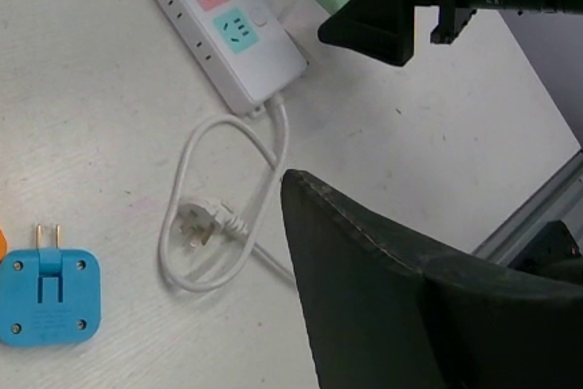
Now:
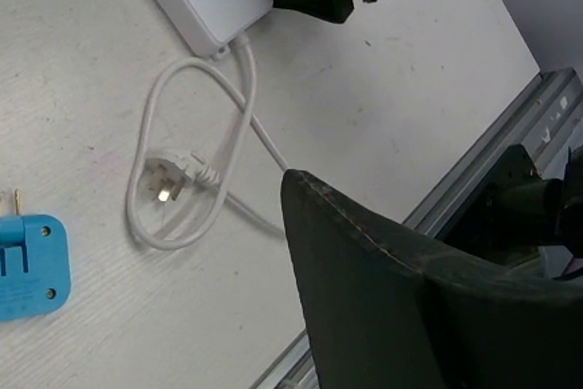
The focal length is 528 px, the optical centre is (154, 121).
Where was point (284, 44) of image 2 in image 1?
[316, 108]
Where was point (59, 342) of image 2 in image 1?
[86, 374]
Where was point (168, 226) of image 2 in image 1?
[197, 270]
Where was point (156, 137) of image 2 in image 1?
[189, 186]
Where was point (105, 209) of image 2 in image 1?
[137, 251]
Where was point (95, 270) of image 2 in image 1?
[125, 307]
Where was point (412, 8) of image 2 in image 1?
[444, 80]
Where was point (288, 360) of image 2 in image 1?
out of view
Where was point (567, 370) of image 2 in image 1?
on the gripper
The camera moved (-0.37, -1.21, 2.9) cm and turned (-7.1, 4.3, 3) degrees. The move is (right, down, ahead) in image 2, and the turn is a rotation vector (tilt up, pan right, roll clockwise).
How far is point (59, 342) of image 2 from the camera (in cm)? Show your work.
Same point in image 1: (86, 374)
Lens distortion: small
With the camera's turn undone = (86, 374) rotated by (7.1, -4.3, -3) degrees = (61, 304)
Parallax in y = 304 - 342 = -38 px
Pixels from centre = 304 - 121 = 183 px
Depth = (focal length * move down - pixels from centre * move ahead) / parallax = (528 * (-1.21) - 183 * 2.9) / (-38) = (-638.88 - 530.7) / (-38) = -1169.58 / (-38) = 30.8 cm
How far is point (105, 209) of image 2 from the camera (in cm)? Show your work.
Same point in image 1: (137, 251)
Lens distortion: small
With the camera's turn undone = (137, 251) rotated by (7.1, -4.3, -3) degrees = (103, 185)
Parallax in y = 185 - 209 = -24 px
Pixels from centre = 185 - 121 = 64 px
Depth = (focal length * move down - pixels from centre * move ahead) / parallax = (528 * (-1.21) - 64 * 2.9) / (-24) = (-638.88 - 185.6) / (-24) = -824.48 / (-24) = 34.4 cm
